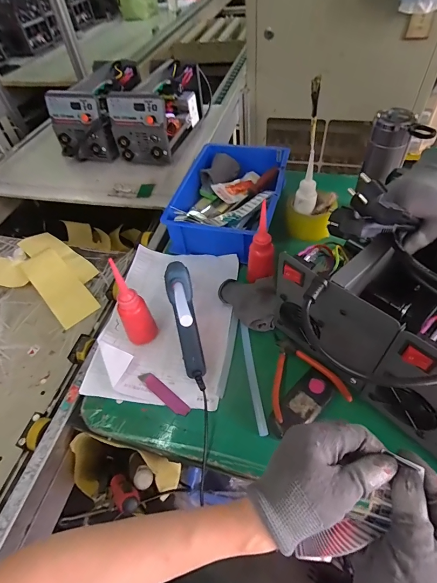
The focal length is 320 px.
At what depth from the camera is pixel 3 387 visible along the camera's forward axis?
24.07 inches

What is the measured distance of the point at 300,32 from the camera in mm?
1262

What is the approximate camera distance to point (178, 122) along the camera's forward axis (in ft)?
3.134

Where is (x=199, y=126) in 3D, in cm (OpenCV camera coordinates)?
(-6.2, -54.7, 107.2)

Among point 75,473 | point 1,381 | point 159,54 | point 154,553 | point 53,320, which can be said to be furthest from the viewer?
point 159,54

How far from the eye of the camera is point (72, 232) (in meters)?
1.084

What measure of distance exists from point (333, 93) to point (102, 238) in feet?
3.751

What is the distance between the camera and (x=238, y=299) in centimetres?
54.4

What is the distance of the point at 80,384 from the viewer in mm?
499

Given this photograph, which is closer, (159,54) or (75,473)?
(75,473)

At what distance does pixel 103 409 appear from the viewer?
464mm

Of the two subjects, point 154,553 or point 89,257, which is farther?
point 89,257

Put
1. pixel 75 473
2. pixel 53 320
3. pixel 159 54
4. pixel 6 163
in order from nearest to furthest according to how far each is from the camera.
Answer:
pixel 75 473, pixel 53 320, pixel 6 163, pixel 159 54

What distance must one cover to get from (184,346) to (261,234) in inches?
8.34

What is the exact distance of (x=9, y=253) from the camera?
86.2cm

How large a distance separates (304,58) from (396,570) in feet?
5.260

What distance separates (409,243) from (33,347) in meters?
0.683

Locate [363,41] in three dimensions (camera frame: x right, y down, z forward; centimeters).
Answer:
(55.2, -95.0, 123.5)

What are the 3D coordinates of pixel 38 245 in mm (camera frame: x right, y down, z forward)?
(-473, -121, 849)

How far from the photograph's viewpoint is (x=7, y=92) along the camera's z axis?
5.507 ft

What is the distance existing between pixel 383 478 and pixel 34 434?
0.469 m

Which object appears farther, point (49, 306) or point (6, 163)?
point (6, 163)

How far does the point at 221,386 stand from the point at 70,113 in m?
0.877
